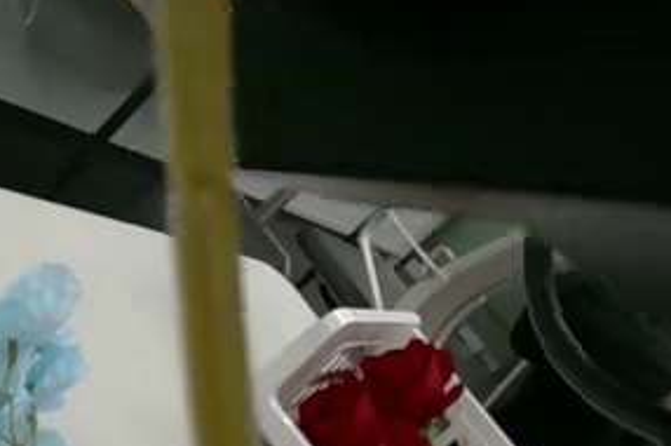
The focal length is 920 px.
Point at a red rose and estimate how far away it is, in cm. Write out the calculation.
Position in the image: (418, 383)
Opposite edges: (401, 351), (428, 421)
Apparent size = √((428 − 401)² + (421 − 351)²) = 75 px
Real size ≈ 6.5 cm
Depth = focal length × real size / apparent size = 920 × 6.5 / 75 = 79.7 cm
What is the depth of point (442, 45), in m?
0.085
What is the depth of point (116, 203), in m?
3.145
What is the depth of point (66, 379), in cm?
40.1
